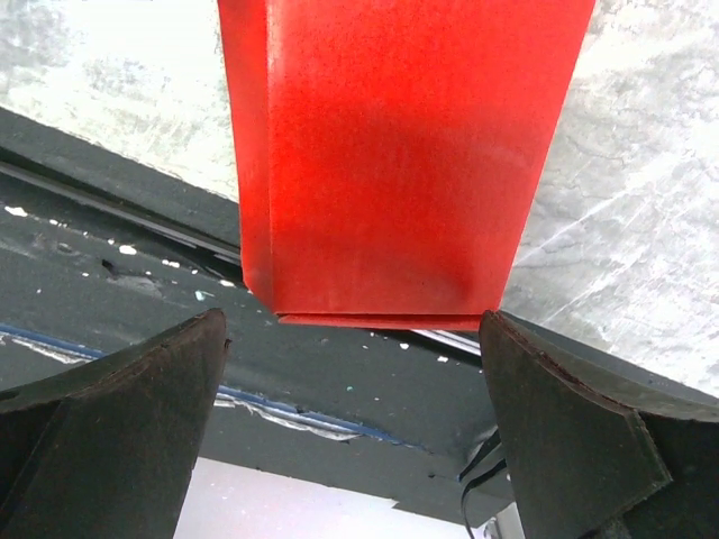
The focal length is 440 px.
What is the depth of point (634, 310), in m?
0.198
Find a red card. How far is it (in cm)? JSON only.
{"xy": [396, 120], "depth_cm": 12.1}
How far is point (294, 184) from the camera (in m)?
0.127
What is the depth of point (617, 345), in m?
0.210
